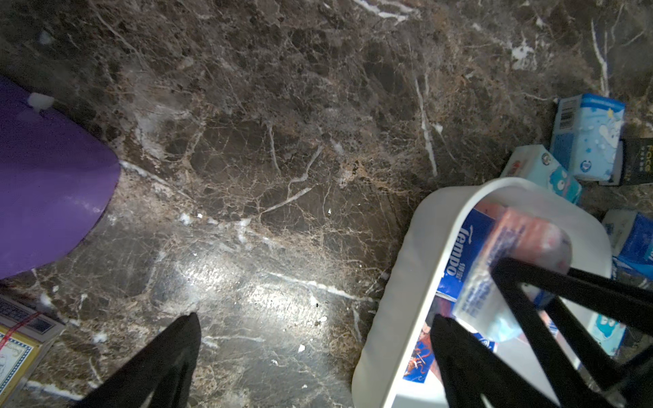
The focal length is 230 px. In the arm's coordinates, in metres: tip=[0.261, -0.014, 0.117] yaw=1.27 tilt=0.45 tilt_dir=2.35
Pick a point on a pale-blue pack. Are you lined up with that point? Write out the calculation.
Pale-blue pack: pixel (588, 138)
Spot straight below the gripper: (293, 251)
Gap right in the picture: about 0.273 m
Gap up in the picture: about 0.093 m
Picture right, in the arm's axes = (cos(yaw), sin(yaw)) = (cos(1.27), sin(1.27)) = (0.296, 0.955)
Picture up, in the arm's axes = (-sin(yaw), cos(yaw)) = (-0.955, 0.296)
Move = gap right * picture right + gap up * picture up = 0.273 * (0.296, 0.955) + 0.093 * (-0.955, 0.296) = (-0.008, 0.288) m
Target = tip + move = (0.261, -0.014) + (-0.008, 0.288) = (0.253, 0.274) m
Length of the move = sqrt((-0.008)^2 + 0.288^2) = 0.288 m
Lined up (within 0.02 m)? 0.288 >= 0.02, so no
